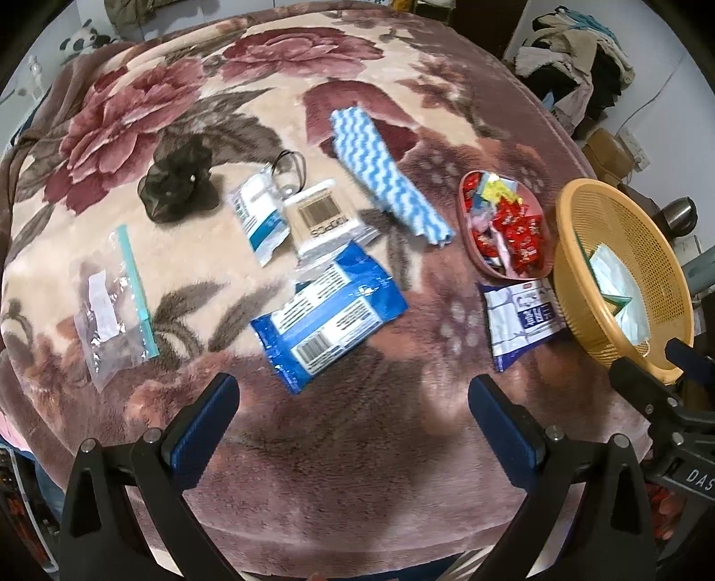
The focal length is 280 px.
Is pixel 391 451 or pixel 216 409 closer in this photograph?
pixel 216 409

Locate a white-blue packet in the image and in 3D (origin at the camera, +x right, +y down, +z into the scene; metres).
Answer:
(523, 317), at (0.175, 0.020, 0.253)

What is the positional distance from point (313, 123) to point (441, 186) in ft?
0.69

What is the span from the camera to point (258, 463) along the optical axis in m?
0.20

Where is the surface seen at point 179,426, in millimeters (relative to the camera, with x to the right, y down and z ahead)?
(-57, 41, 68)

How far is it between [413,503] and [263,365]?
0.611ft

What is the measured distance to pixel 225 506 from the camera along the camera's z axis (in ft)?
0.59

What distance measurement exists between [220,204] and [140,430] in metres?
0.27

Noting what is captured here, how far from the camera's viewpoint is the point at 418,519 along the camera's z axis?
0.608 feet

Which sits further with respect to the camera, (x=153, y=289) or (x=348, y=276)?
(x=153, y=289)

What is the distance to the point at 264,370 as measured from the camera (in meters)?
0.24

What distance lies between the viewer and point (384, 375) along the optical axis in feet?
0.76

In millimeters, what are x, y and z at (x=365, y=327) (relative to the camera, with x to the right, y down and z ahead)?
(7, 23, 221)

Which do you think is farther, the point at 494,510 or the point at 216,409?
the point at 494,510

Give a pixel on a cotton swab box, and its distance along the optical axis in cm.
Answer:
(324, 221), 25.8 cm

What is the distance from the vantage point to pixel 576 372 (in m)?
0.24

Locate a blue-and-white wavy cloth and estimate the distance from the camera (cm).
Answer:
[389, 178], 26.1 cm

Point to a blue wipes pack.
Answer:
(328, 313)

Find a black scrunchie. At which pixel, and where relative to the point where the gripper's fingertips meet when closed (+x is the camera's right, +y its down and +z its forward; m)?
[176, 185], offset (-0.188, -0.153, 0.095)

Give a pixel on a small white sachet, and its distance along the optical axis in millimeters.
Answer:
(259,219), 246 millimeters

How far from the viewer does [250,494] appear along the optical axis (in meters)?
0.19

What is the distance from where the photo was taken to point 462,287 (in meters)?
0.27

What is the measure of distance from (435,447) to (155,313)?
315 mm
